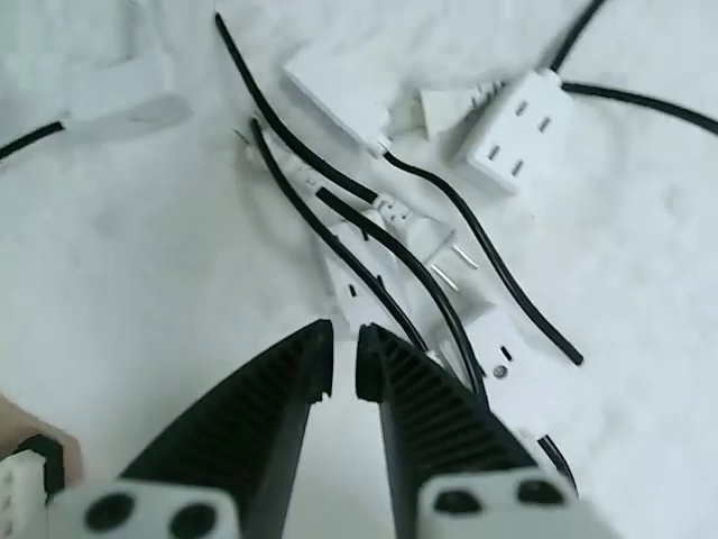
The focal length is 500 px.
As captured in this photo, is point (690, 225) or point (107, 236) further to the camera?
point (107, 236)

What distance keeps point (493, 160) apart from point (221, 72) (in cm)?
13.4

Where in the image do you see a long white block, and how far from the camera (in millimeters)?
(337,96), 203 millimeters

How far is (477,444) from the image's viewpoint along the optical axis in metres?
0.090

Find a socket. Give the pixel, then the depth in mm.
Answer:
(513, 135), 202 mm

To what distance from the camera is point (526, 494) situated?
0.076 m

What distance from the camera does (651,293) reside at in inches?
8.38

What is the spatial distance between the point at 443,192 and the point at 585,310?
7.8 centimetres

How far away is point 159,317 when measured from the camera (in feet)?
0.758

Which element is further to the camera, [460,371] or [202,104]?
[202,104]

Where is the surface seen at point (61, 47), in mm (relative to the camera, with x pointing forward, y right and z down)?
(247, -151, -109)

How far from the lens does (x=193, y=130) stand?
237mm

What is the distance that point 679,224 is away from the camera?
214 mm

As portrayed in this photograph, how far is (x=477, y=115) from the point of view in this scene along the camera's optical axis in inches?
8.84

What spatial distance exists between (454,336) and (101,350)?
6.30 inches

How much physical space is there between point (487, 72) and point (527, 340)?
12.0 centimetres

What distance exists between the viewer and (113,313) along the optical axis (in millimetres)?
233

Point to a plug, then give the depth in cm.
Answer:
[427,235], 21.1 cm

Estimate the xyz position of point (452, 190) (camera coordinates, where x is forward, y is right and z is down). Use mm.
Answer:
(208, 34, -33)

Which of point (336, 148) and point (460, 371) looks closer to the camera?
point (460, 371)
